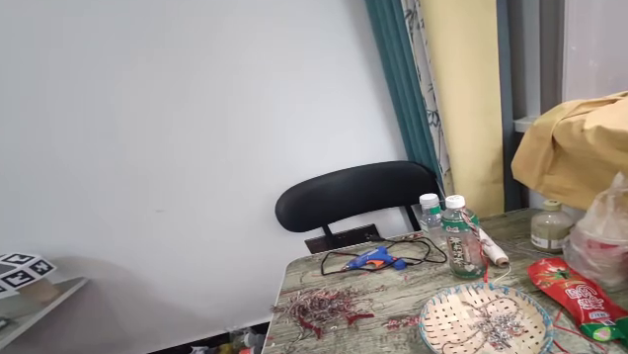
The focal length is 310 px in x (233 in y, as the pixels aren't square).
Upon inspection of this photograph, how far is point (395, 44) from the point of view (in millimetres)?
731

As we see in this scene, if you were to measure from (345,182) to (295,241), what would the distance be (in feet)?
1.273

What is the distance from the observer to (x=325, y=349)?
18.16 inches

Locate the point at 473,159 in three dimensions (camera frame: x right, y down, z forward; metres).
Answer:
(0.363, -0.058, 0.673)

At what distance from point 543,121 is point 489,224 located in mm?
342

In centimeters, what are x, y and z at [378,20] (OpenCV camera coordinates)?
(15.0, -45.3, 76.1)

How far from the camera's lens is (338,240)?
1.097 m

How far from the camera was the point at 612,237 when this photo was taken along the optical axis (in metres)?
0.355

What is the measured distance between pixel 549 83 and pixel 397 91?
0.355 meters

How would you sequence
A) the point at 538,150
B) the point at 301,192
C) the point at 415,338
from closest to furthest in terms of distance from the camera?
the point at 415,338 → the point at 538,150 → the point at 301,192

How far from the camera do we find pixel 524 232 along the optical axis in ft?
2.041

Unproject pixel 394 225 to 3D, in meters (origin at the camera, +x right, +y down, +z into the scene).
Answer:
(0.288, 0.234, 1.087)

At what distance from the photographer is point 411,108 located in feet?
2.567

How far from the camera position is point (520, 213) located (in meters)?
0.723

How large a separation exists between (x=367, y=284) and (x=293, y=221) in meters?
0.385

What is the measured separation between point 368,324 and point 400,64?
72.9 cm

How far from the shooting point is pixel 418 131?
0.800 meters

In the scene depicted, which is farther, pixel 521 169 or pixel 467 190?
pixel 467 190

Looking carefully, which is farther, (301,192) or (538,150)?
(301,192)

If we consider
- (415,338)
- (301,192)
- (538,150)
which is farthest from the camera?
(301,192)

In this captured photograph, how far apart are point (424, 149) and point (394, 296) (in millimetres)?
501

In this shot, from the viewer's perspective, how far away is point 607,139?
0.398m

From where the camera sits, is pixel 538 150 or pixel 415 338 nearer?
pixel 415 338
